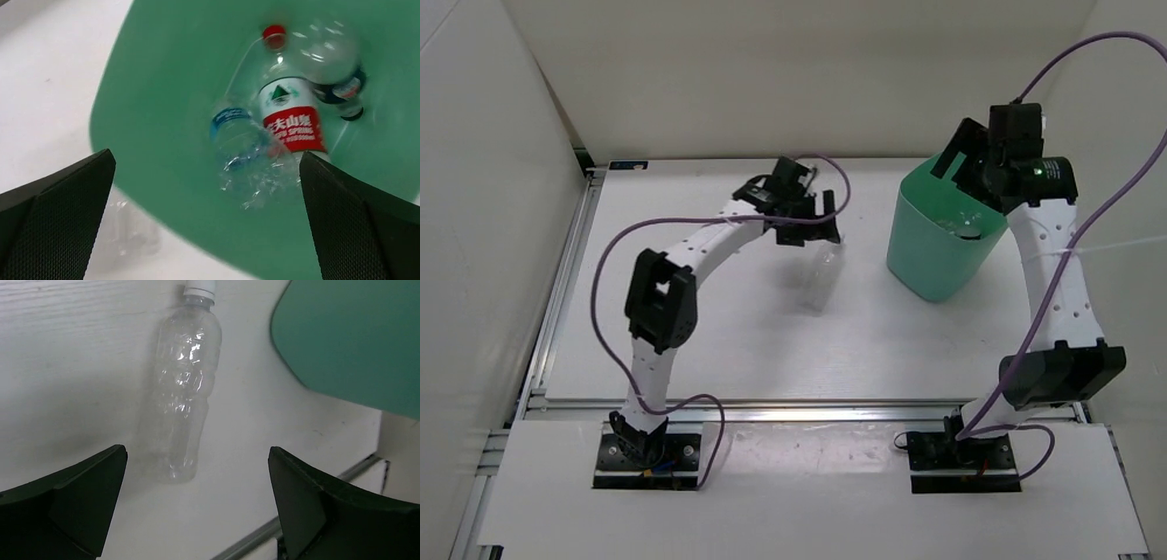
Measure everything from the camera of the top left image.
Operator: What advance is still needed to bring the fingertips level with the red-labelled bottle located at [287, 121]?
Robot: approx. 12.5 centimetres
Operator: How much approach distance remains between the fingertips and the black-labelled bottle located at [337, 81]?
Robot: approx. 14.7 centimetres
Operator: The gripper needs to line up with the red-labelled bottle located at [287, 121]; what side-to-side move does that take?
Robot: right by 7.6 centimetres
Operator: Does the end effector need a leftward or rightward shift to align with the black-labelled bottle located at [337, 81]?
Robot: right
